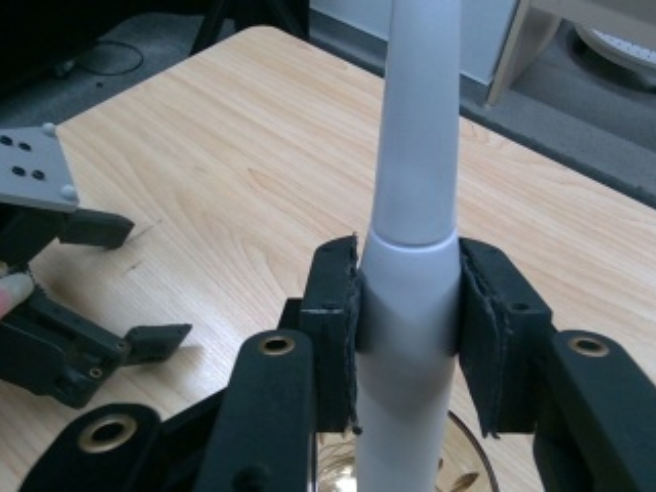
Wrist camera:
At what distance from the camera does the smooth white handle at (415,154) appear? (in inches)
3.0 inches
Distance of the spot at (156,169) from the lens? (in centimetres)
37.4 centimetres
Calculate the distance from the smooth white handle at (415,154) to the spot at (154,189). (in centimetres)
32.3 centimetres
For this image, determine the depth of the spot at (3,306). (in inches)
7.7 inches
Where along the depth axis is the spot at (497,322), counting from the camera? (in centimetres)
7.4 centimetres
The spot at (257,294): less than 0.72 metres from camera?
yes
